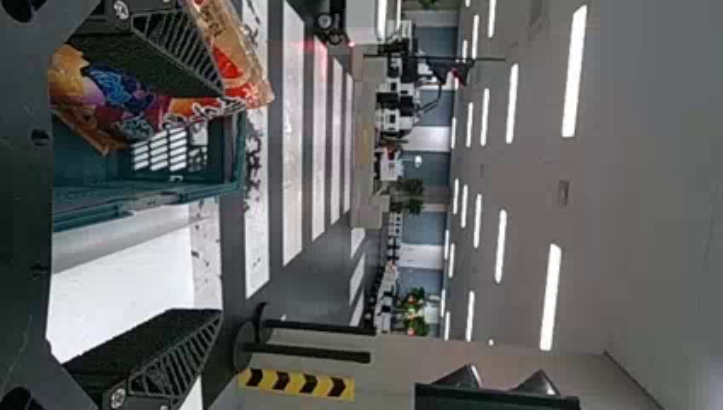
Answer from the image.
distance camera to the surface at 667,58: 2.367 m.
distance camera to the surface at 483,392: 1.638 m.
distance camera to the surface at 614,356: 2.765 m.
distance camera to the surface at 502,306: 6.014 m.
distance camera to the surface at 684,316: 2.106 m.
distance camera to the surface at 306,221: 3.921 m.
